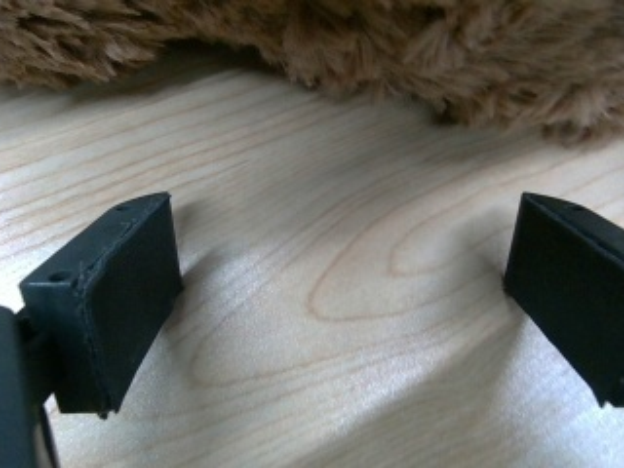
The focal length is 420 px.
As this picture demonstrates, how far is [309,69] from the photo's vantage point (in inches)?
4.59

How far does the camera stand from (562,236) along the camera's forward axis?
0.077 meters

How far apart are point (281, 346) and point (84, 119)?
8.7 centimetres

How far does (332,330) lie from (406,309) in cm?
1.9

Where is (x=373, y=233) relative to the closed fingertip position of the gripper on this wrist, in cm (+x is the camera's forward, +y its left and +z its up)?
(0.2, -0.9, -0.4)

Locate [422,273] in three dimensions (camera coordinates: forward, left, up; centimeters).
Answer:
(10.5, -2.7, -1.0)

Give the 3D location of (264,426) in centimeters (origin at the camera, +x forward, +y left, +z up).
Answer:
(9.1, 1.0, -4.1)

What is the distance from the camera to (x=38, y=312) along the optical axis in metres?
0.063

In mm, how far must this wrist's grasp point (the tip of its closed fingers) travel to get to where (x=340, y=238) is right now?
6

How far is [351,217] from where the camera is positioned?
11.1cm

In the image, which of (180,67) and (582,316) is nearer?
(582,316)

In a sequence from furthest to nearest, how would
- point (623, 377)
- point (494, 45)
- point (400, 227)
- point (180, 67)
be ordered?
point (180, 67), point (400, 227), point (494, 45), point (623, 377)

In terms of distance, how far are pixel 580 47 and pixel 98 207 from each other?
0.121 m

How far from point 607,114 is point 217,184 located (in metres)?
0.105

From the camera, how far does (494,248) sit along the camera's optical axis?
108 millimetres

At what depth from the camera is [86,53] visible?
108mm

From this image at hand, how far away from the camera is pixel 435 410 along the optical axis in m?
0.092

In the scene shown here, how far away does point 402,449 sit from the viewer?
3.50 inches

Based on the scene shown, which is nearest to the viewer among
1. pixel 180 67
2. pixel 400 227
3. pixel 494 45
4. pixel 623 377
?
pixel 623 377

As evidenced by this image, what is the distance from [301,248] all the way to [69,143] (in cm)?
7.3

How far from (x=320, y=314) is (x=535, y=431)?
53mm

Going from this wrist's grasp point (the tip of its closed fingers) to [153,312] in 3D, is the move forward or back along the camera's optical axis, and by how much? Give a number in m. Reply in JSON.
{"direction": "back", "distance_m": 0.025}

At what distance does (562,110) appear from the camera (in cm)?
10.4

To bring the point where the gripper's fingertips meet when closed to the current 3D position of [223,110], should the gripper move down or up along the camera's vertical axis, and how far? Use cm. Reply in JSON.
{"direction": "up", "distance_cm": 3.2}

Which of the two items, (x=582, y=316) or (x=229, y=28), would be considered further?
(x=229, y=28)

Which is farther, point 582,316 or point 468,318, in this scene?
point 468,318

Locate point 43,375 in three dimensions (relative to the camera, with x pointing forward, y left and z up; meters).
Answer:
(0.063, 0.040, -0.021)
